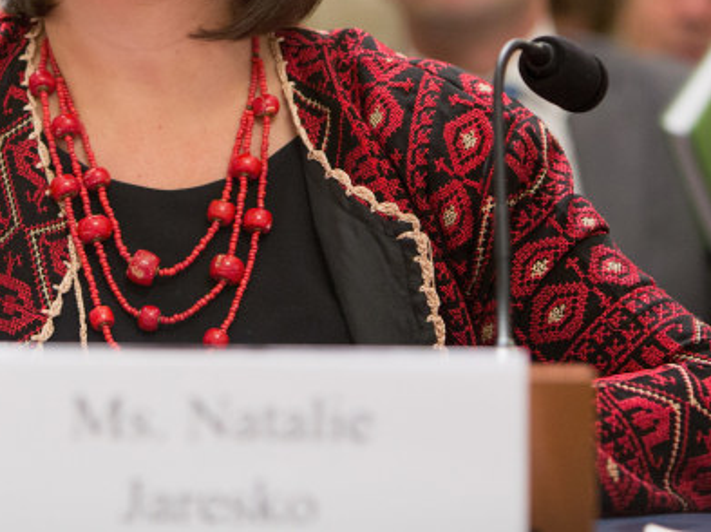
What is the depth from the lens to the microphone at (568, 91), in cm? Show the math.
Opposite edges: (600, 59), (494, 343)
True size across the view ~ 26.0 cm
Apparent size = sqrt((600 - 494)**2 + (343 - 59)**2) = 303 px
Focal length ~ 3630 px
Depth = focal length * true size / apparent size = 3630 * 26.0 / 303 = 311.5 cm
